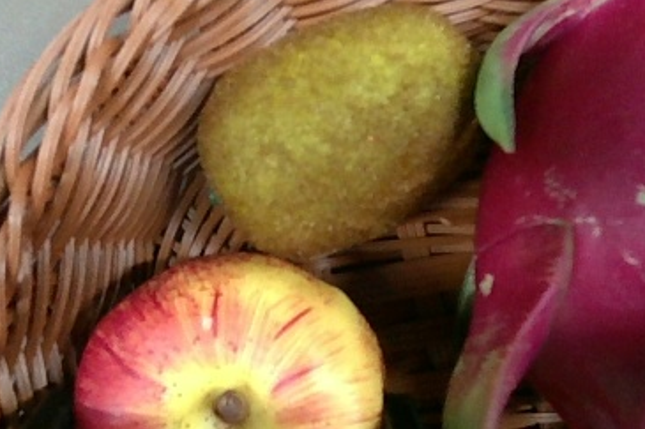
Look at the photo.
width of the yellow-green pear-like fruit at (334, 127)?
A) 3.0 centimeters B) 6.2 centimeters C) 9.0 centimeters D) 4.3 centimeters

B)

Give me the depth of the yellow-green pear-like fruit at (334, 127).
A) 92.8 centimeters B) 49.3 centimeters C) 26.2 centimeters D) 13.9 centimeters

D)

